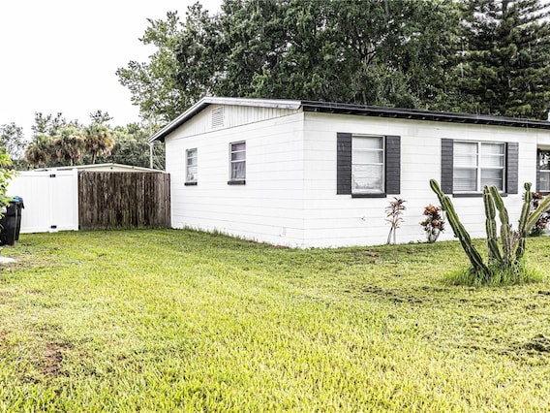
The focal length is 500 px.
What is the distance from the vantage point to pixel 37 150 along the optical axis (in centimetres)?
2889

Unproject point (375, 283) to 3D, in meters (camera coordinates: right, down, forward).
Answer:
(1.22, 0.94, 6.16)

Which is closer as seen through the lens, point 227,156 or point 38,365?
point 38,365

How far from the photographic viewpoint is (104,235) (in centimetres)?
1206

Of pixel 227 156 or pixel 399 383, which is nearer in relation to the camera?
pixel 399 383

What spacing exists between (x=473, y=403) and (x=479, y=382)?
1.07 ft

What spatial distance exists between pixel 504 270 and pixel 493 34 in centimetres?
1966

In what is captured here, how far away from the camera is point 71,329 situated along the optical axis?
402cm

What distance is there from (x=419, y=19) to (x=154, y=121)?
21889 mm

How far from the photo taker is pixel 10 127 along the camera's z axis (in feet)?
144

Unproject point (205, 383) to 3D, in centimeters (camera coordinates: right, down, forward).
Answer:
(-42, 106, 301)

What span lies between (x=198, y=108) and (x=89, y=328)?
32.0ft

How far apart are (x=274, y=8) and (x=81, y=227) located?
1474cm

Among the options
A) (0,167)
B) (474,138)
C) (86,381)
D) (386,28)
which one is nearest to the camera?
(86,381)

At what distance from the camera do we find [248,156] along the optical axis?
11.3 m

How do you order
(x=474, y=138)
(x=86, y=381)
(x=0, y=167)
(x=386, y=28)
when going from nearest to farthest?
(x=86, y=381) < (x=0, y=167) < (x=474, y=138) < (x=386, y=28)

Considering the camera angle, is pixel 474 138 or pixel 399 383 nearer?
pixel 399 383

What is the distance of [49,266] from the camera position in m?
7.23

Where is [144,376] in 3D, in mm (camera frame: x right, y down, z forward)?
(-814, 1062, 3119)

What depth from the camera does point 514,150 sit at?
1184 cm

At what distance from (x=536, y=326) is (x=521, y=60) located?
69.1 ft

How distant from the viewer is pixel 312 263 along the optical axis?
7.80m

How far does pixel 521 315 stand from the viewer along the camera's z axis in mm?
4632
